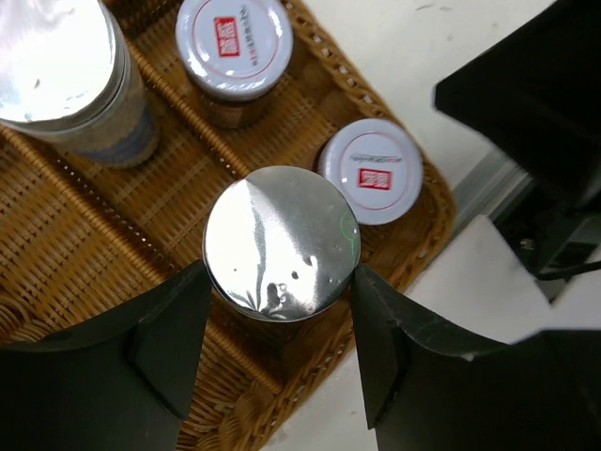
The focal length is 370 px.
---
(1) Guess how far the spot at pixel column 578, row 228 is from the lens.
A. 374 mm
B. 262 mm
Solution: A
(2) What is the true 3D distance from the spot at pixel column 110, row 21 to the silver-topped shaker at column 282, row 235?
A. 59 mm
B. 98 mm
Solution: B
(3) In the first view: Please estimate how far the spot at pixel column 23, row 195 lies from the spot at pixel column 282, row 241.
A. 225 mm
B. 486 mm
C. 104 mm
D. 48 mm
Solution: A
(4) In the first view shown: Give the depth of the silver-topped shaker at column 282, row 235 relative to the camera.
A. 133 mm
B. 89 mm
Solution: A
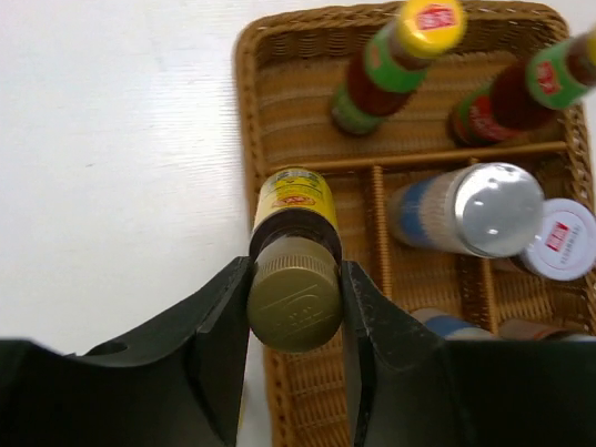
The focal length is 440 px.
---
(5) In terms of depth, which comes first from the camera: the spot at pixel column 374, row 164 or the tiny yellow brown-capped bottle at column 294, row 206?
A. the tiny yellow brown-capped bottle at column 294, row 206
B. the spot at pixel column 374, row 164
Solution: A
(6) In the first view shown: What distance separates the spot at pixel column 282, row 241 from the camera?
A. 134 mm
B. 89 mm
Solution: A
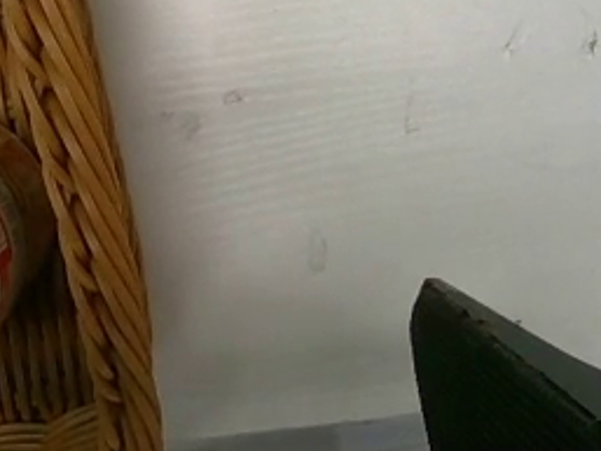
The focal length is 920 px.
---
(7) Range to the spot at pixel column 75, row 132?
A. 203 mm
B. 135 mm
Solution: A
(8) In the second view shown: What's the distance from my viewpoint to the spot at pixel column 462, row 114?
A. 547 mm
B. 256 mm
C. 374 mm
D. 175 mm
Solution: C
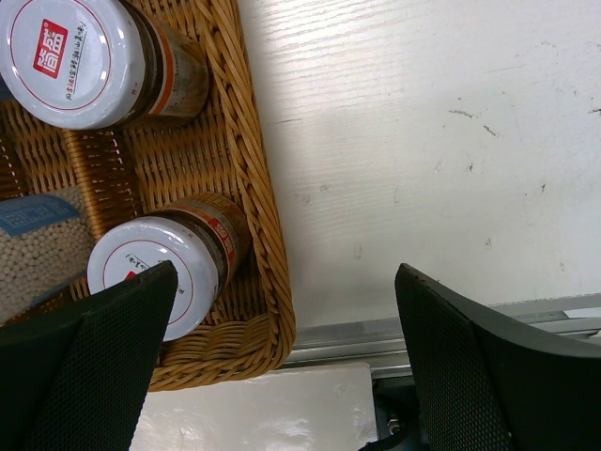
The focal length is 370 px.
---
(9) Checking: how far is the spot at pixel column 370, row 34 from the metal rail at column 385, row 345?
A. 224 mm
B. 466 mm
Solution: A
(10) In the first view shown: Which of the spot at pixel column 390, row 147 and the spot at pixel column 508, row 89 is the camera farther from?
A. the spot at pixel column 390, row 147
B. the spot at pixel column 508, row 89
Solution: A
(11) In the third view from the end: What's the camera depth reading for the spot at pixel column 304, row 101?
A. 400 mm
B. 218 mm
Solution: A
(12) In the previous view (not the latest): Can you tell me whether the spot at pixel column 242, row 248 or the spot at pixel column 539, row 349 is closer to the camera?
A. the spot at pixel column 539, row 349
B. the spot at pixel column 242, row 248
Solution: A
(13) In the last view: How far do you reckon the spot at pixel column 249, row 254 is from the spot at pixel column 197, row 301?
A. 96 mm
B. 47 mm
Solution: A
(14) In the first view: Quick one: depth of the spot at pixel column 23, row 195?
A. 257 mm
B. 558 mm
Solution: A
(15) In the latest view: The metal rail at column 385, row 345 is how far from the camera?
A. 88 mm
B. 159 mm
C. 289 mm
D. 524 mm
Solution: C
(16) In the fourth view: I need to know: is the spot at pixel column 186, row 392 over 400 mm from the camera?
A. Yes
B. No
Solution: B
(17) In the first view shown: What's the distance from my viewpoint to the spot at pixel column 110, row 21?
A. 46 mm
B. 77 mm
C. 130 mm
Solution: C
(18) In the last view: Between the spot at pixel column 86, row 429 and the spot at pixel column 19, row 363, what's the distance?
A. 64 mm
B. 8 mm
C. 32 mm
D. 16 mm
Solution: C
